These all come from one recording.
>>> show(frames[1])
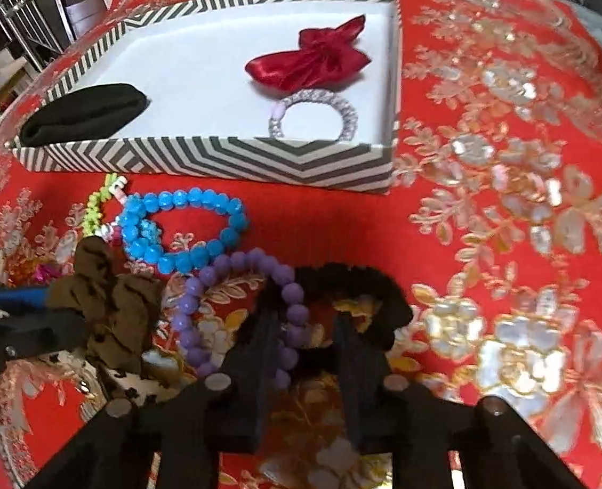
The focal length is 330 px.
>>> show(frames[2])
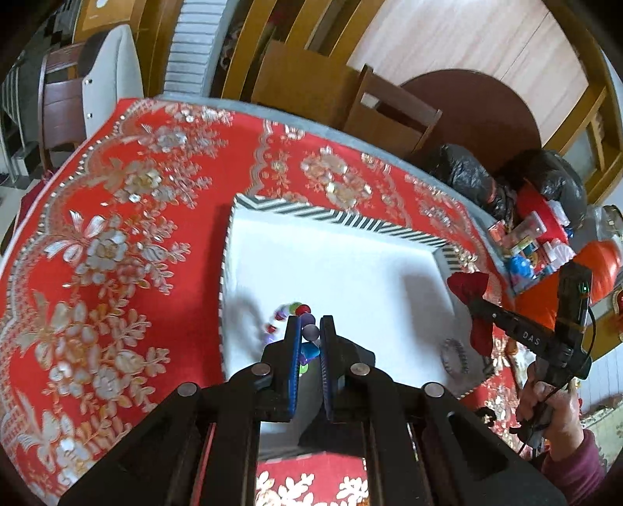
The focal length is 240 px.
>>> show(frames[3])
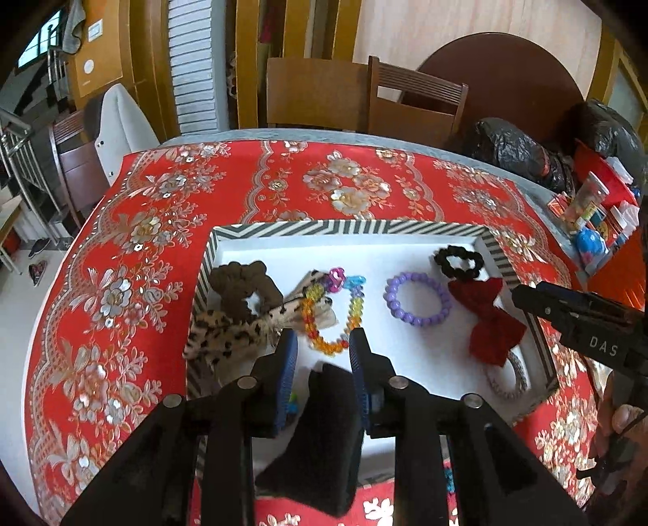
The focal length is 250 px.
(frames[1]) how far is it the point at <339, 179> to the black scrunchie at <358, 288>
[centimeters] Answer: 5.6
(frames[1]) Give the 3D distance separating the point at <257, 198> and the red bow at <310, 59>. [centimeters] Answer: 10.3
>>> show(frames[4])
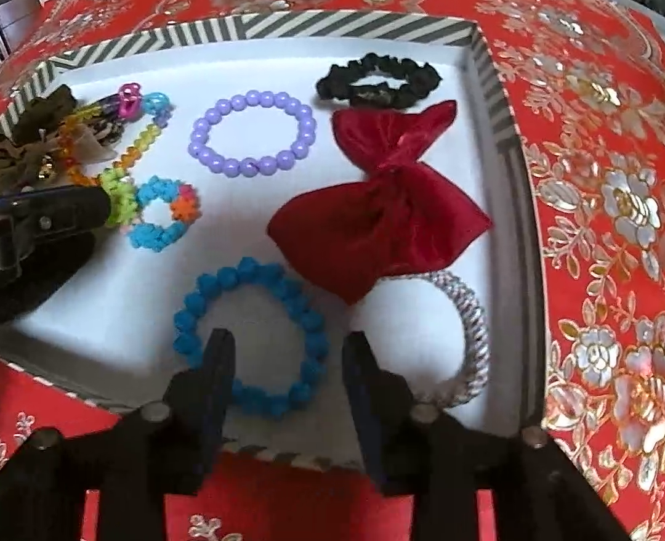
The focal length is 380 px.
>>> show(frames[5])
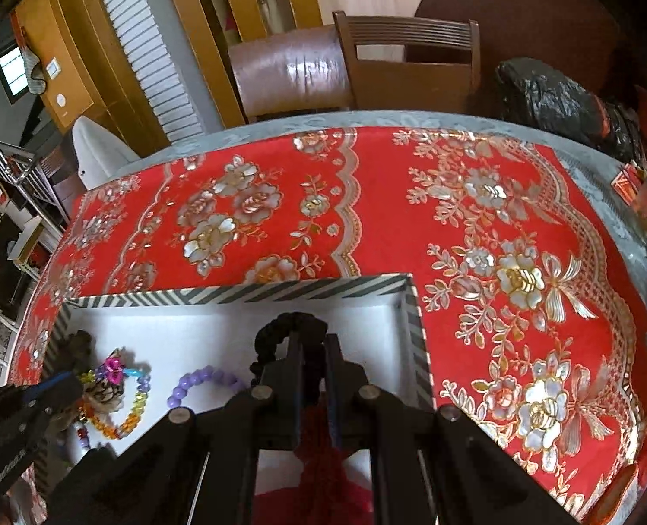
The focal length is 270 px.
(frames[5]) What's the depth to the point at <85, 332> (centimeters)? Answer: 18.2
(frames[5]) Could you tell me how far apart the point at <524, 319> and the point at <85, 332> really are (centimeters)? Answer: 39.2
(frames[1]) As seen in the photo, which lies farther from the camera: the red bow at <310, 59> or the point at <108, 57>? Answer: point at <108, 57>
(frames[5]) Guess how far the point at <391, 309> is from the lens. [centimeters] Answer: 16.5
